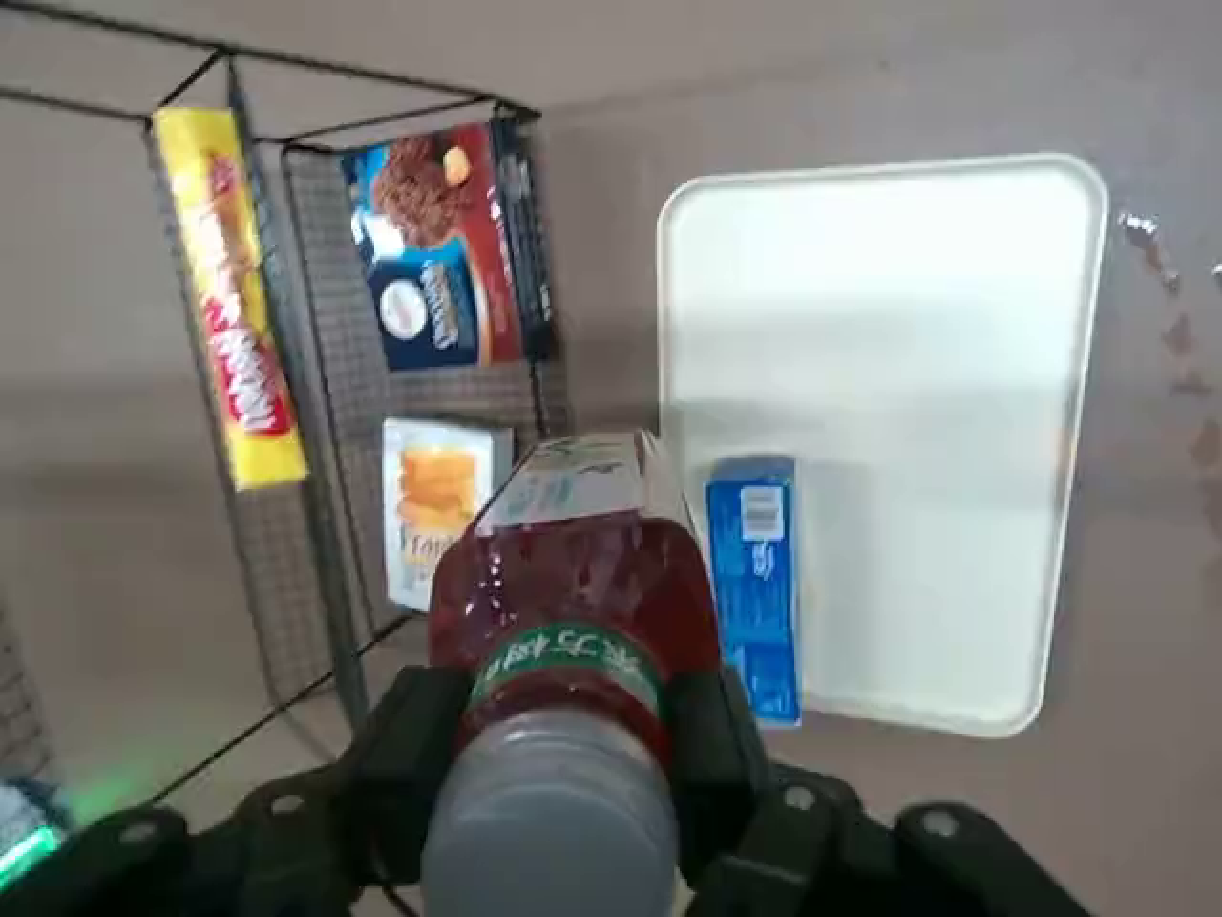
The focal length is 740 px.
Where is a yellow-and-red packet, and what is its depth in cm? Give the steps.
Pixel: (197, 138)
Edges: (191, 109), (273, 484)
Size in the image = sqrt((273 - 191)^2 + (484 - 109)^2) = 384 px
Physical size: about 19.6 cm
Distance from the camera = focal length * physical size / size in the image = 740 * 19.6 / 384 = 37.8 cm
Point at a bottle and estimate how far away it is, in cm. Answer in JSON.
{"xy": [510, 851], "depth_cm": 10.0}
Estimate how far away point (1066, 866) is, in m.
0.53
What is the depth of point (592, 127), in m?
0.51
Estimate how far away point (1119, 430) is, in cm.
44.9
